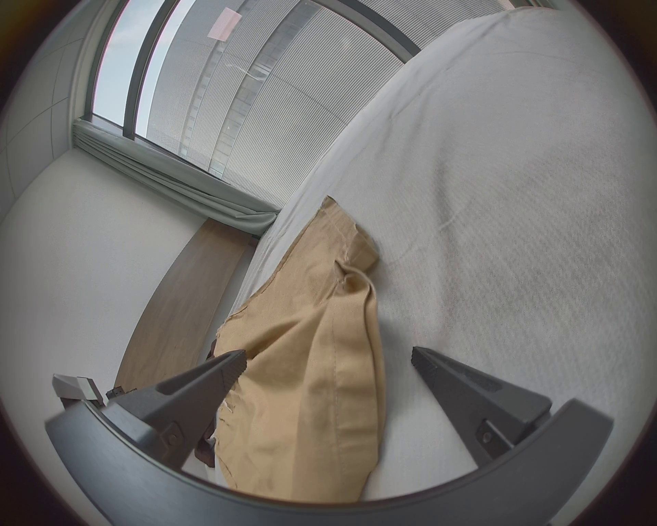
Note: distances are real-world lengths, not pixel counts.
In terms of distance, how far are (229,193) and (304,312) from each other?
4.154 feet

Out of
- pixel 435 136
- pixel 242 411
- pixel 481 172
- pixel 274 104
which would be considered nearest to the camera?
pixel 481 172

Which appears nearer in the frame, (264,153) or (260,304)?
(260,304)

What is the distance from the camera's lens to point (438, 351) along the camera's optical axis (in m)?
0.070

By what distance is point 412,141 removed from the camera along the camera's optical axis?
173mm

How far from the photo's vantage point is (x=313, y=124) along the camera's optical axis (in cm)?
90.7

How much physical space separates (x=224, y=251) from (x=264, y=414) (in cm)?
126.5

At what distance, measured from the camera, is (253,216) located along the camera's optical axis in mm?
1195

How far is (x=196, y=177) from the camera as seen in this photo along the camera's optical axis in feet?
3.227

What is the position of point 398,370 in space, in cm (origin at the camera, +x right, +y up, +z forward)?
(3.8, -5.7, 8.2)

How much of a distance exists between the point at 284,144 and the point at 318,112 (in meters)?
0.294

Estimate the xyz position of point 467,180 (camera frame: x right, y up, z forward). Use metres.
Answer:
(0.094, 0.056, 0.092)

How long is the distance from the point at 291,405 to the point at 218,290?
111.3 cm

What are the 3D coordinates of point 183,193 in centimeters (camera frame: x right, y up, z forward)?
(-104.9, 51.0, 101.6)

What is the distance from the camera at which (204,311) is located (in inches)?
35.27

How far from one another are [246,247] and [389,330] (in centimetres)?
139.3

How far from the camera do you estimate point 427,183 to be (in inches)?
4.90

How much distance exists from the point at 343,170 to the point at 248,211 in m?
1.045

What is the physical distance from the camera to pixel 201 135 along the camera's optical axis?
3.029ft

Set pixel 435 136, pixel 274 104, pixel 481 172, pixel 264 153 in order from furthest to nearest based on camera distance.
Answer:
pixel 264 153, pixel 274 104, pixel 435 136, pixel 481 172

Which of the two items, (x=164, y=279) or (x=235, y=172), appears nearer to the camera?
(x=164, y=279)

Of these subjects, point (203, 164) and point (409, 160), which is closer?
point (409, 160)

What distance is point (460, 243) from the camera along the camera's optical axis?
0.274ft
